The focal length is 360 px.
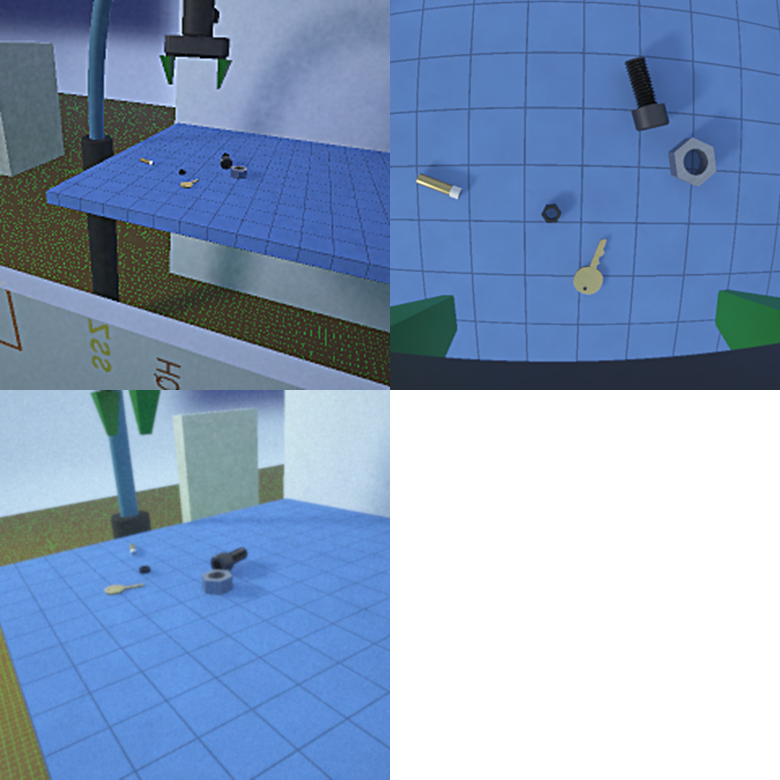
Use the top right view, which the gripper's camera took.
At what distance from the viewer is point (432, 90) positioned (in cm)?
31.3

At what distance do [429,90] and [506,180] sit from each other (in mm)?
115

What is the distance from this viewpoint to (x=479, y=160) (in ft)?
1.06

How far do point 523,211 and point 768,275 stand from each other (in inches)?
10.65

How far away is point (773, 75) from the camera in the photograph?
33.2cm

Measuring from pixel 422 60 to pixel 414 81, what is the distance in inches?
0.86

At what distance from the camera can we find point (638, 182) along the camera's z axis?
0.34 meters

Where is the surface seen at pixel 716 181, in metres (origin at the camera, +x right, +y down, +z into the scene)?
(0.129, -0.014, 0.341)

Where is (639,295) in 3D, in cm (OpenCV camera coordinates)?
(5.5, 10.0, 34.9)

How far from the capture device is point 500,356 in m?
0.35

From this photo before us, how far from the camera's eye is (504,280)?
0.34 meters

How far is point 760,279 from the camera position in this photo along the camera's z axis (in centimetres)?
35.7

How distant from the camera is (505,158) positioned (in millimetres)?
325

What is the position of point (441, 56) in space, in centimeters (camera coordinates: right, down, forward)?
(-13.4, -13.3, 31.0)

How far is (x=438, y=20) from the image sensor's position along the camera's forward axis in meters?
0.30
